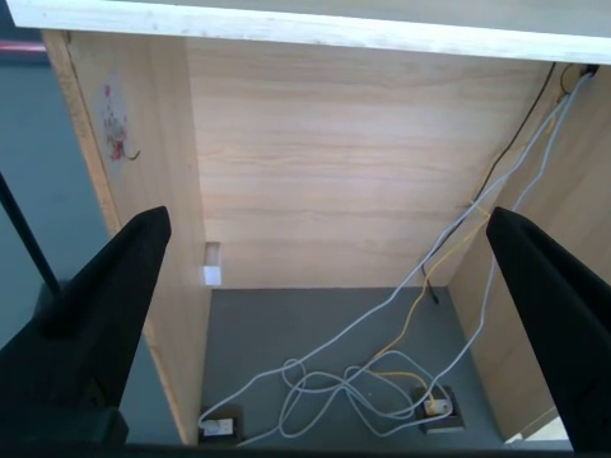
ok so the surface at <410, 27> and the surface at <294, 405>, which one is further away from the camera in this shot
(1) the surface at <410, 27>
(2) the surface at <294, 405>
(2) the surface at <294, 405>
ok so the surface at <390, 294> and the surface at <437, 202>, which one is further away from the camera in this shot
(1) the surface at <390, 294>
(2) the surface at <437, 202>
(1) the surface at <390, 294>
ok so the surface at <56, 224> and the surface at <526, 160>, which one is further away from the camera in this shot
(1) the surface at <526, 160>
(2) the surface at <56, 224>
(2) the surface at <56, 224>
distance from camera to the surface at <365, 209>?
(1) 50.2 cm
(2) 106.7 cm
(2) 106.7 cm
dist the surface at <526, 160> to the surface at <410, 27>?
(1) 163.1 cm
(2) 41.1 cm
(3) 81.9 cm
(3) 81.9 cm
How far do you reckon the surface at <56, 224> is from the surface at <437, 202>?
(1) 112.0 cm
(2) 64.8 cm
(1) 112.0 cm
